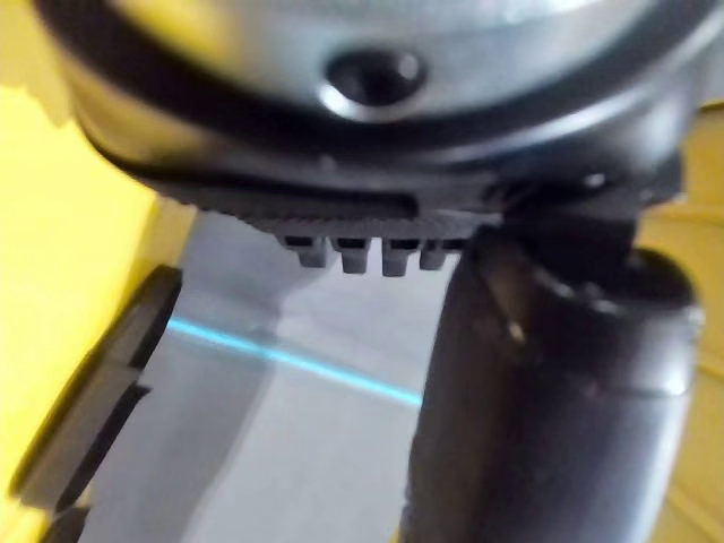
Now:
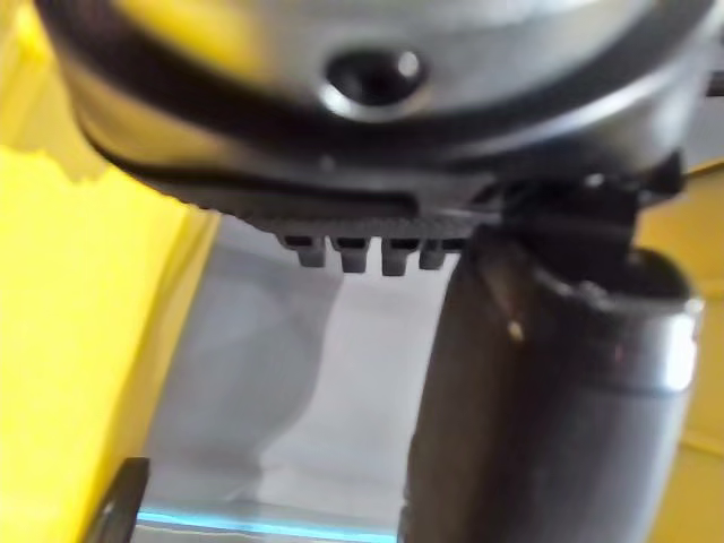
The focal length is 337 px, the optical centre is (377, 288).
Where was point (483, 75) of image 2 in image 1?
moved
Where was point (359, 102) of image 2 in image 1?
moved
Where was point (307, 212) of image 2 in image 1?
on the gripper
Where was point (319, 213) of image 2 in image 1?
on the gripper
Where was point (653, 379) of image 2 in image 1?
moved
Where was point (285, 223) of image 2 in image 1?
on the gripper
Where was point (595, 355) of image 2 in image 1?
on the gripper
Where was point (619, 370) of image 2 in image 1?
on the gripper
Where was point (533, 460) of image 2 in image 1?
on the gripper
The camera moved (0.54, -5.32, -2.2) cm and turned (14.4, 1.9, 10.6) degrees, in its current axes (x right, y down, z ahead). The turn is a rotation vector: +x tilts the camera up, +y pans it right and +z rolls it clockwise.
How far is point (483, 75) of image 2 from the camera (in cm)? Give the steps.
Match in image 1: it moved, so can't triangulate
Estimated depth ≈ 4.3 cm
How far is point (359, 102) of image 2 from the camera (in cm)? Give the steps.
Match in image 1: it moved, so can't triangulate
Estimated depth ≈ 4.6 cm
